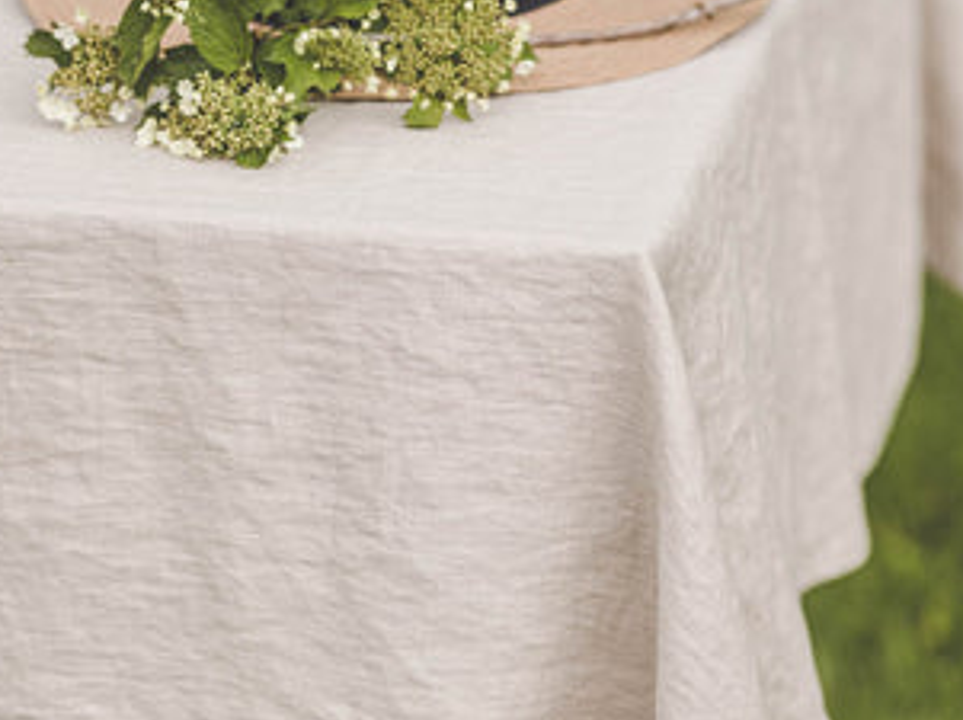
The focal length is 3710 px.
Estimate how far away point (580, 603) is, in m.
1.632
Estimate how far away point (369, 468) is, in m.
1.605
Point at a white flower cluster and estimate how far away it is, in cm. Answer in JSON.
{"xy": [222, 120], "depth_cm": 162.2}
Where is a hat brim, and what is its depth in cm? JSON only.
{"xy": [603, 11], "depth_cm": 180.4}
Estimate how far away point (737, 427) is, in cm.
166.1
